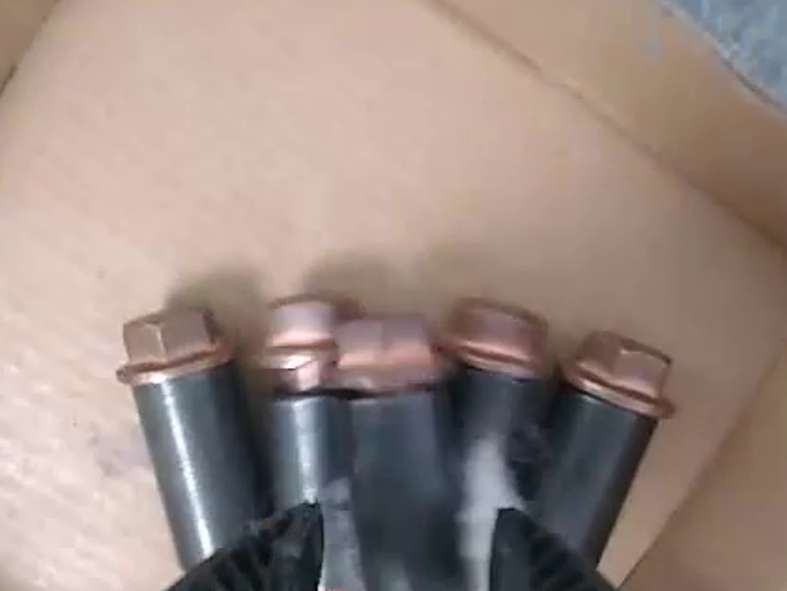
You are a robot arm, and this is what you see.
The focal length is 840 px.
From the viewpoint of the camera, is the cardboard box located at 53,141 to the right or left of the copper-coloured bolt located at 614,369?
Answer: left
Is the copper-coloured bolt too wide to fit in the gripper, which opens to 4 cm?
Answer: nope
Down or up: in the picture, where is the cardboard box located at 53,141 compared with the copper-coloured bolt?
Answer: up
